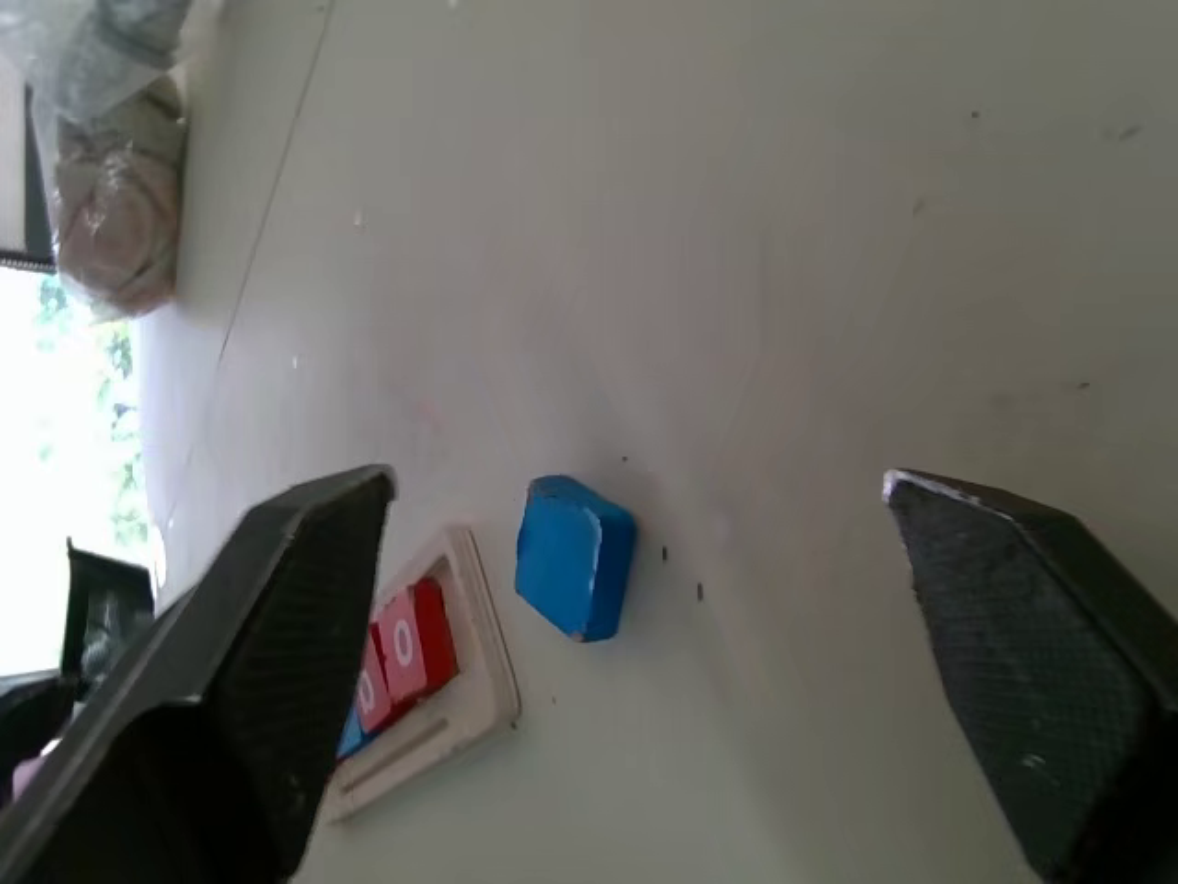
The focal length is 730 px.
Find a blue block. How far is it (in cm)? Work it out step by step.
Pixel: (575, 547)
Edges: (558, 628), (588, 488)
Size in pixels = sqrt((588 - 558)^2 + (628 - 488)^2) = 143 px
Physical size ≈ 3.3 cm
Distance = focal length * physical size / size in pixels = 730 * 3.3 / 143 = 16.8 cm
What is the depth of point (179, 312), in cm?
55.7
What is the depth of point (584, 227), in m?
0.168
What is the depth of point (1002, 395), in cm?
9.9
